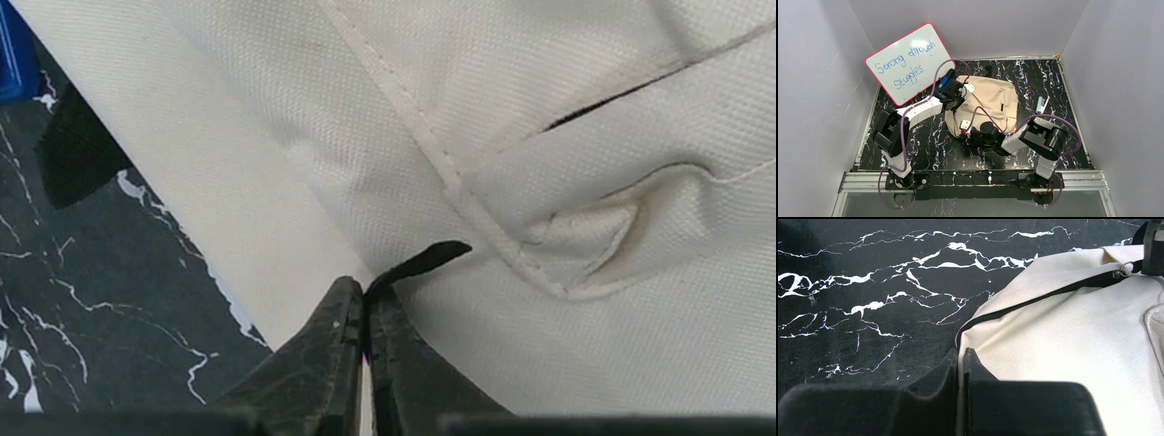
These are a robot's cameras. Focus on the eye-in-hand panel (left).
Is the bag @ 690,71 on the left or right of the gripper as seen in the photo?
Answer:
right
